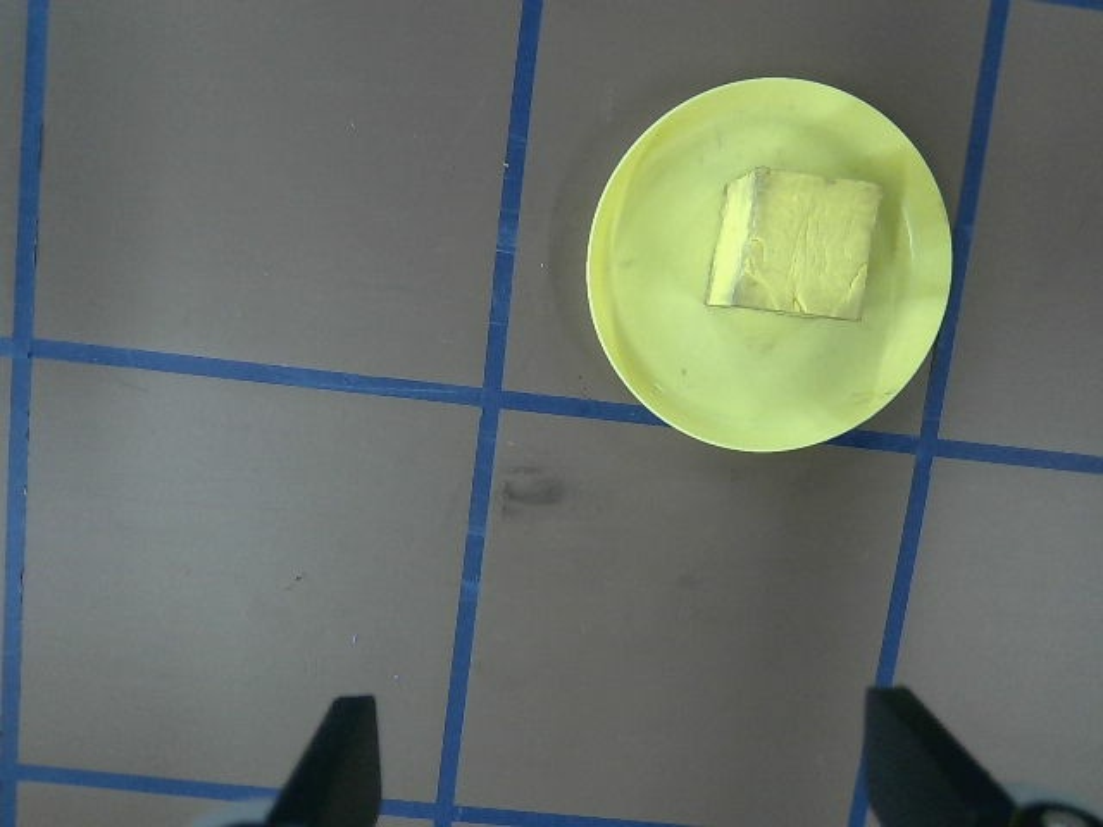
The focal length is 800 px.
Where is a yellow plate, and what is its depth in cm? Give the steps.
Pixel: (748, 379)
Edge pixels: (769, 78), (769, 450)
Size in the image = 450 - 78 = 372 px
True size ≈ 18.5 cm
Depth = focal length · true size / size in the image = 800 · 18.5 / 372 = 39.8 cm
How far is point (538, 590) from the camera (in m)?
0.44
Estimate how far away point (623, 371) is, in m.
0.40
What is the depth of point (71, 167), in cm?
39.8
